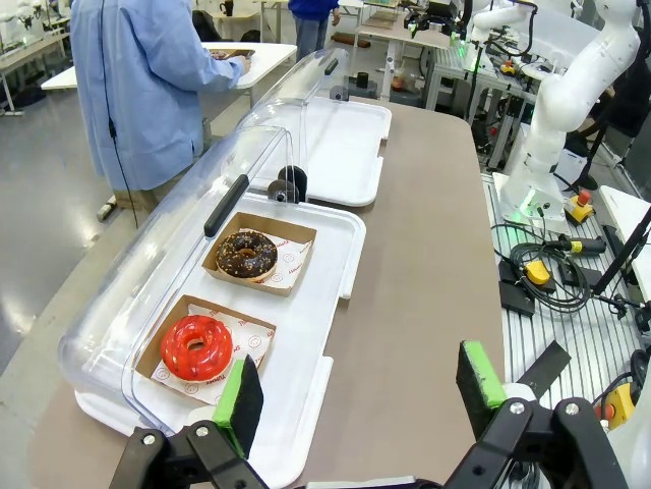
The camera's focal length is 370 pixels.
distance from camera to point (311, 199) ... 75.4 centimetres
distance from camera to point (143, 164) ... 81.5 centimetres
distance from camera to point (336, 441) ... 40.2 centimetres
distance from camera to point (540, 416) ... 8.3 centimetres
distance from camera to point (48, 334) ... 123.1 centimetres
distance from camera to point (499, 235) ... 102.0 centimetres
